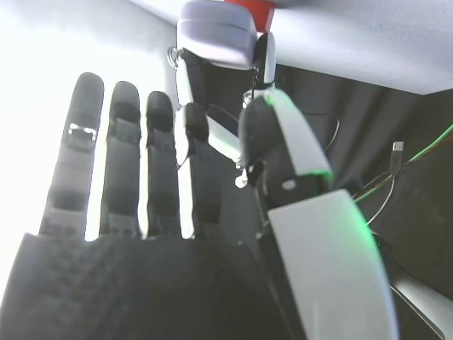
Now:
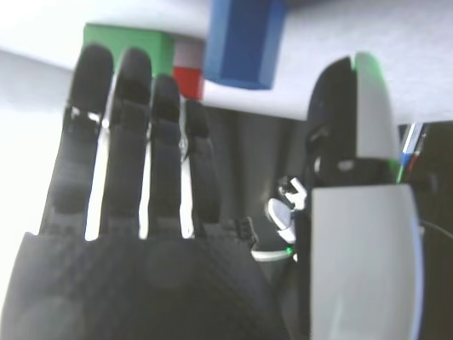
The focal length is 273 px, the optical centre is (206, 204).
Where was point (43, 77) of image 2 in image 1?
[106, 1]
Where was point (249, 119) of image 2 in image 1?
[298, 70]
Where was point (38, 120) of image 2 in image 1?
[99, 44]
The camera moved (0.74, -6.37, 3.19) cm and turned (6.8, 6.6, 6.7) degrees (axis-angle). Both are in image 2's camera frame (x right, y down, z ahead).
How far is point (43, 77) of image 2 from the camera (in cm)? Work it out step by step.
Match in image 1: (106, 1)
Lens distortion: too large to triangulate
Estimated depth ~ 44.4 cm
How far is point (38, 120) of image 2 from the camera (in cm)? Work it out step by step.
Match in image 1: (99, 44)
Lens distortion: too large to triangulate
Estimated depth ~ 45.8 cm
